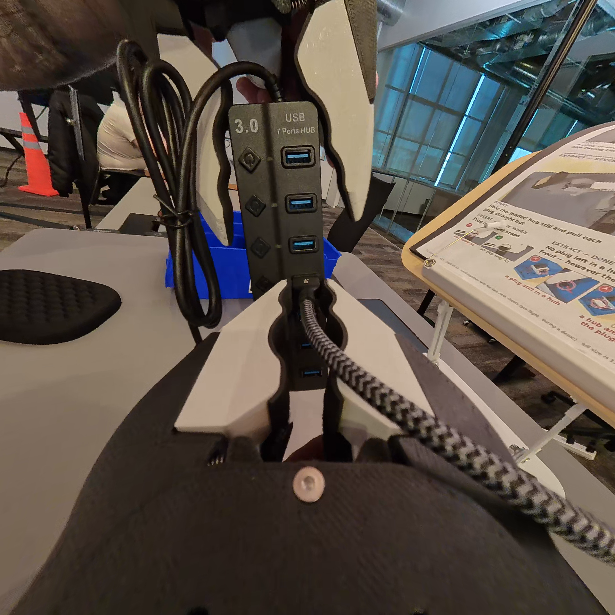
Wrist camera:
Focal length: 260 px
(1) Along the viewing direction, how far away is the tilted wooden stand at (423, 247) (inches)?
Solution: 13.0 inches
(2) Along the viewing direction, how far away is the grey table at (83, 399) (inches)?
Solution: 10.4 inches
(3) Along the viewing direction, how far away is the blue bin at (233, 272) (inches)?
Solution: 16.8 inches
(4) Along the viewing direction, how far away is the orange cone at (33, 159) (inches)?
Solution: 100.9 inches
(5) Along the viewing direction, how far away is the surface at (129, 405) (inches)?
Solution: 10.5 inches
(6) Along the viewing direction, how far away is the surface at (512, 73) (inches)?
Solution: 164.4 inches
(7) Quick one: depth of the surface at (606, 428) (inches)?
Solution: 50.5 inches
